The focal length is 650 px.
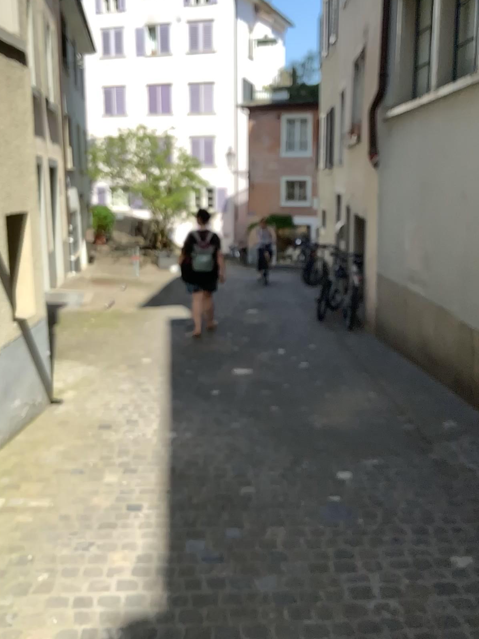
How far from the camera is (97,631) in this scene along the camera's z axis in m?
2.35

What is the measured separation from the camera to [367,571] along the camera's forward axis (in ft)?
8.93

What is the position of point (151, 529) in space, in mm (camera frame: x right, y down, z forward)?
(-411, 985, 3079)

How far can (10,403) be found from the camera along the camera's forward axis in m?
4.31

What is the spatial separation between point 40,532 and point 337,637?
58.0 inches

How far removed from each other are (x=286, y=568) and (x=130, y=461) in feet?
4.93

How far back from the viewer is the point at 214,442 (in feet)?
14.1

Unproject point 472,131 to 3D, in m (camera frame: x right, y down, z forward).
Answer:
(1.68, -1.36, 4.60)

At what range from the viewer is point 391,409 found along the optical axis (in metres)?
4.93

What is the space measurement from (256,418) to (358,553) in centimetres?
199

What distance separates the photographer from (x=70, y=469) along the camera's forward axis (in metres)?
3.83

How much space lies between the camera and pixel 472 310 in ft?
15.8

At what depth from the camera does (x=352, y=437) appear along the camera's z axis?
439 cm

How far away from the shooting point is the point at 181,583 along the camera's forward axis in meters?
2.64

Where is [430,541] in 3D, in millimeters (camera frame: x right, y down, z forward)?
(873, 1016, 2970)

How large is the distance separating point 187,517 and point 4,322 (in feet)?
6.05
